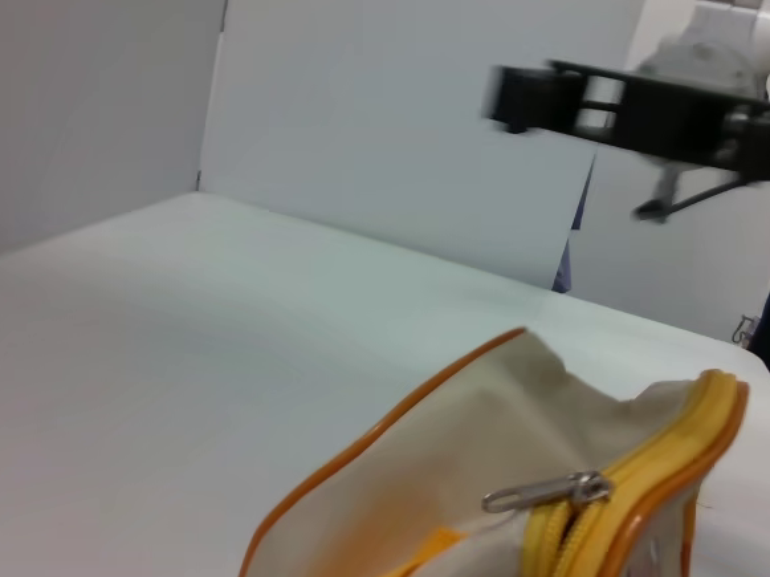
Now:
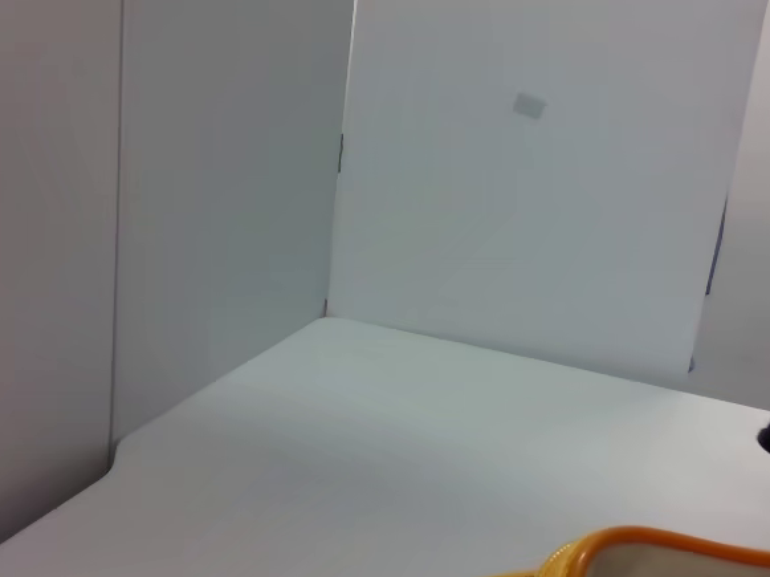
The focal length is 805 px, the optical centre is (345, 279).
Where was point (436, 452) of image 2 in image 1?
[289, 323]
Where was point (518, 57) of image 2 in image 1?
out of view
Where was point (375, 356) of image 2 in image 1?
[243, 232]
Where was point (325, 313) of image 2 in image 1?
[197, 187]
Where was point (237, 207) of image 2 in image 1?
[91, 41]
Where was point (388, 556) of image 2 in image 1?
[215, 412]
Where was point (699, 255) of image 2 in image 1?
[582, 153]
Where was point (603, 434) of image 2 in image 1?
[465, 320]
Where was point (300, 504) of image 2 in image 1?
[126, 358]
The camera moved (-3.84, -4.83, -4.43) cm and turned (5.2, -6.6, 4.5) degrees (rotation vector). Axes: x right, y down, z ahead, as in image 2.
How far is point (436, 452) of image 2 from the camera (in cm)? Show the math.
In image 1: (289, 323)
Lens distortion: small
Without the rotation = (289, 323) rotated by (-5.2, 6.6, -4.5) degrees = (388, 397)
Parallax in y = 397 - 452 = -55 px
Pixels from centre = 397 - 279 = 118 px
Depth = (focal length * move down - pixels from centre * move ahead) / parallax = (805 * (-4.83) - 118 * (-4.43)) / (-55) = (-3888.15 - (-522.74)) / (-55) = -3365.41 / (-55) = 61.2 cm
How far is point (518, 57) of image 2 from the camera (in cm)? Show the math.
In image 1: out of view, so can't triangulate
Depth by eye ≈ 81.4 cm
